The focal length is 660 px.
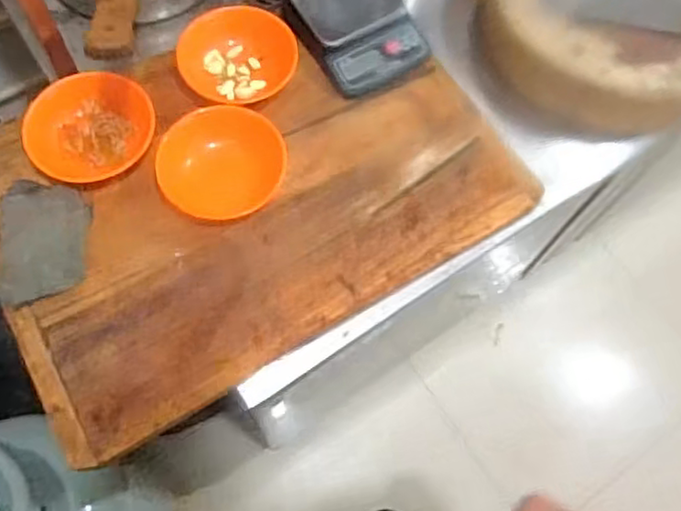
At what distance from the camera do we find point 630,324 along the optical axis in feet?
6.07

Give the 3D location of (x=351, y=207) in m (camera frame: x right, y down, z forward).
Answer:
(0.014, -0.062, 0.831)

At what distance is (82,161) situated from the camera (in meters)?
0.82

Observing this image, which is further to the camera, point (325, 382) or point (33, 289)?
point (325, 382)

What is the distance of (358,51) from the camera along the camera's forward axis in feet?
2.91

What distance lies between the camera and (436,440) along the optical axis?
1671mm

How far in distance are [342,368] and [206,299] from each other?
91.5cm

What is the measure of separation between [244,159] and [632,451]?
5.093 feet

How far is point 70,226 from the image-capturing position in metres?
0.77

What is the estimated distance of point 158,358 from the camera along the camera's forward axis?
2.442ft

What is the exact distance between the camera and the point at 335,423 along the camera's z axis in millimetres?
1647

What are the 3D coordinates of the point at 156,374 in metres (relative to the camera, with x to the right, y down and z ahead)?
(-0.204, 0.130, 0.737)

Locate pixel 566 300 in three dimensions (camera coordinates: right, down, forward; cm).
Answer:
(62.0, 12.1, 183.1)

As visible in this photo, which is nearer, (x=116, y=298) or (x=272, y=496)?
(x=116, y=298)

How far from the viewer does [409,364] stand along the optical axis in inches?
65.96

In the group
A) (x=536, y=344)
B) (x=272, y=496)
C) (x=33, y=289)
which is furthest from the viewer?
(x=536, y=344)

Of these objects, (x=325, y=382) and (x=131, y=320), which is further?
(x=325, y=382)

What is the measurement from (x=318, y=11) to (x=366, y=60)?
9.2 cm

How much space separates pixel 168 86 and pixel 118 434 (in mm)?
454

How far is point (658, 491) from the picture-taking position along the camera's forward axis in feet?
6.05

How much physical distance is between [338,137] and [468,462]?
1.10 metres

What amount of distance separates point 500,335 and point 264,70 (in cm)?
109.8

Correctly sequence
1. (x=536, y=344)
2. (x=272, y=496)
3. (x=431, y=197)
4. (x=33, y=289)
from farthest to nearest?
(x=536, y=344)
(x=272, y=496)
(x=431, y=197)
(x=33, y=289)
